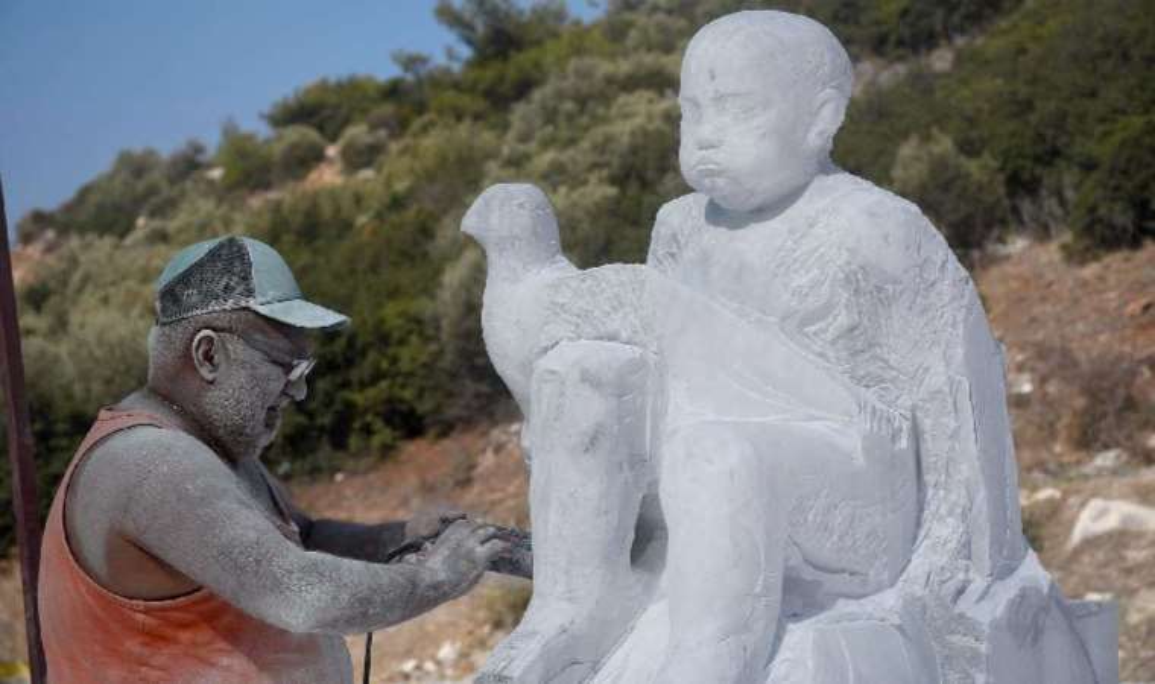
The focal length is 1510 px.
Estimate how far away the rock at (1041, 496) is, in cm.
847.7
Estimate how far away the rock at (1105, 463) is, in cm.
914.1
